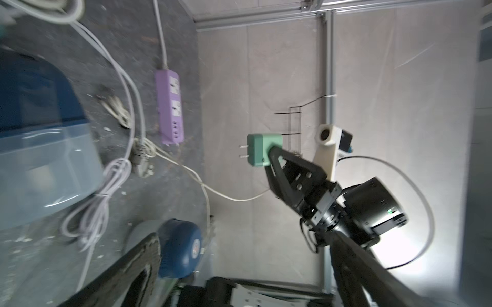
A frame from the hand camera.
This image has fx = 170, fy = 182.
If the arm slides the purple power strip to the left in the image, does that move it away from or toward the green plug adapter?
[1] toward
[2] away from
2
If the purple power strip were knocked straight sideways toward the closer of the photo's left and right edges, which edge would it head for, left or right?
[1] left
[2] right
1
